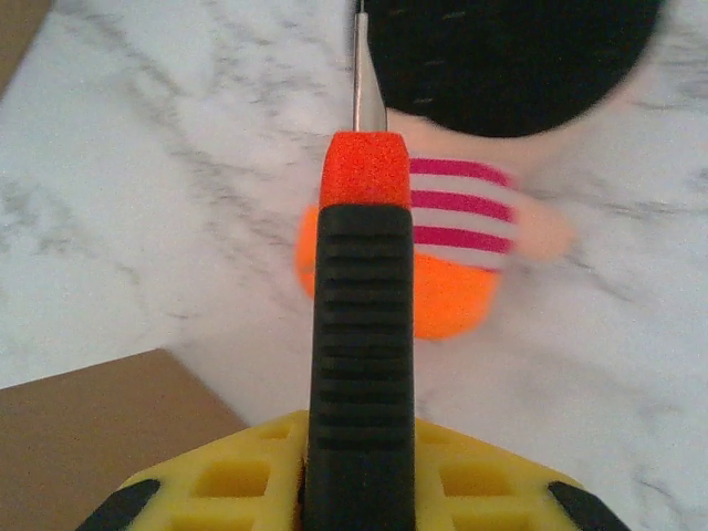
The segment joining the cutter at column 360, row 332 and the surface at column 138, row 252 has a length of 23.1 cm.
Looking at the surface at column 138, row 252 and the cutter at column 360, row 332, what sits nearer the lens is the cutter at column 360, row 332.
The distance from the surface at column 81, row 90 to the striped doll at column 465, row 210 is 25.3 cm.
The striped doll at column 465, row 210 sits 15.1 cm from the camera.
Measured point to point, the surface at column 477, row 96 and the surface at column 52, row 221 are 26.3 cm apart.
